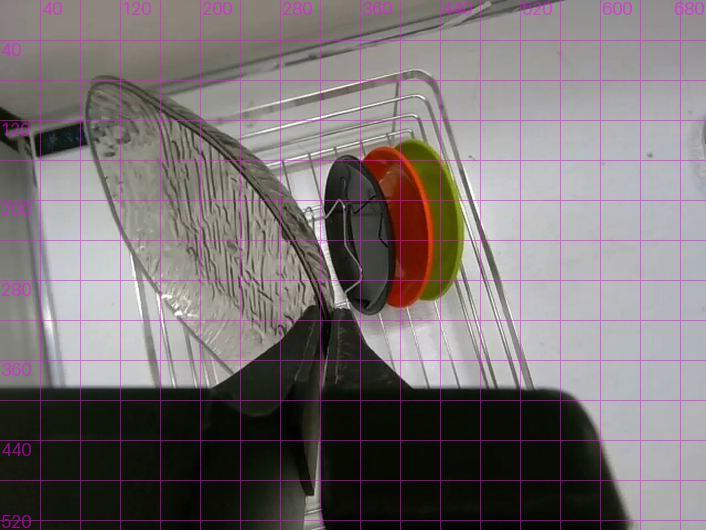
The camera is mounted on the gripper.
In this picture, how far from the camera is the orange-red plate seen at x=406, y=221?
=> about 0.379 meters
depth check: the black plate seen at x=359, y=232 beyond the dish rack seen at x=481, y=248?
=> no
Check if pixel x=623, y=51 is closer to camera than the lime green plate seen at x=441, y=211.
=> no
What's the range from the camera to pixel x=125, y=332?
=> about 0.480 meters
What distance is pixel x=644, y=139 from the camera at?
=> about 0.498 meters
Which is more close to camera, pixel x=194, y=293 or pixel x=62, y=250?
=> pixel x=194, y=293
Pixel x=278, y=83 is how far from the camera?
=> about 0.521 meters
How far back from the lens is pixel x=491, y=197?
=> about 0.493 meters
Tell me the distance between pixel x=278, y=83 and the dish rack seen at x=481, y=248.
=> about 0.310 meters
